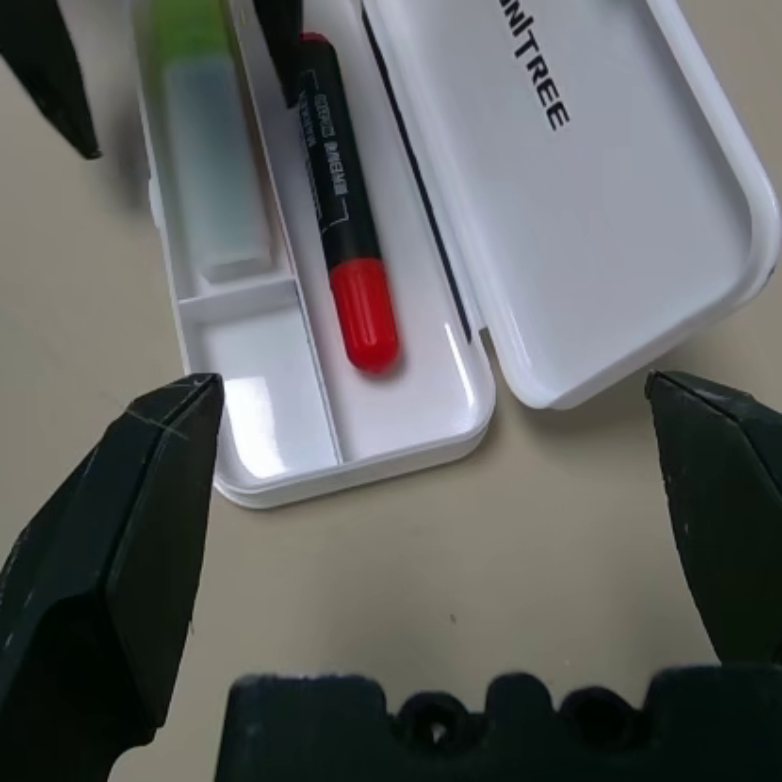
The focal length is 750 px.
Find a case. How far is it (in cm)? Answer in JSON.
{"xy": [585, 234], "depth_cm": 19.4}
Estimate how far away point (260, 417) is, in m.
0.22
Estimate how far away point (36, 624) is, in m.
0.07
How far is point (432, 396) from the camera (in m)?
0.22
